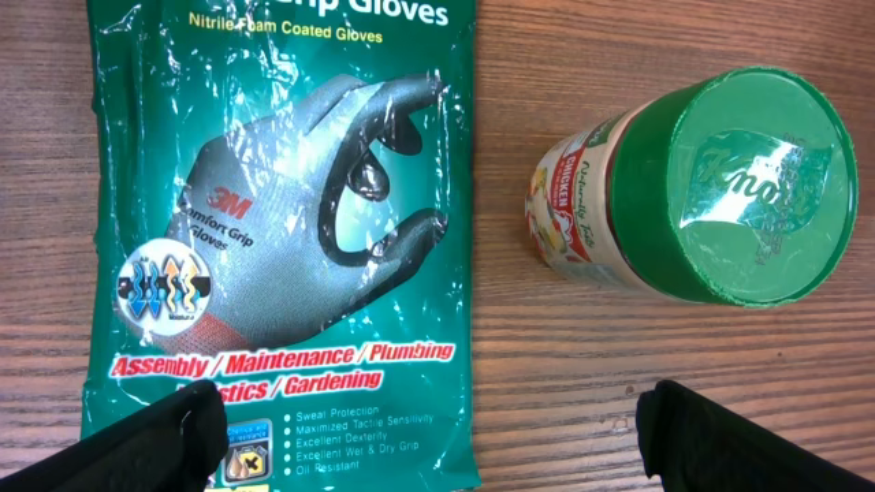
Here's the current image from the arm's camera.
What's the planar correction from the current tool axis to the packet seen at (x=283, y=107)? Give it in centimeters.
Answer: 5.3 cm to the left, 4.8 cm up
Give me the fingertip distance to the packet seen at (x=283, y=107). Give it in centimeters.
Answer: 11.3 cm
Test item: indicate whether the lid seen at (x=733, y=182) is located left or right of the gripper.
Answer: right
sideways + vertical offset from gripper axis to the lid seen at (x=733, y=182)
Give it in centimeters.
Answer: 8.0 cm to the right, 3.6 cm up
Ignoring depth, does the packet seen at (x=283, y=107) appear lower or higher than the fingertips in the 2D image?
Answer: higher
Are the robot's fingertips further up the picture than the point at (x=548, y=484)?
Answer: yes
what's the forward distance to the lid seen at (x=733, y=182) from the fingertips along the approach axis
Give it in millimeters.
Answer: 43 mm
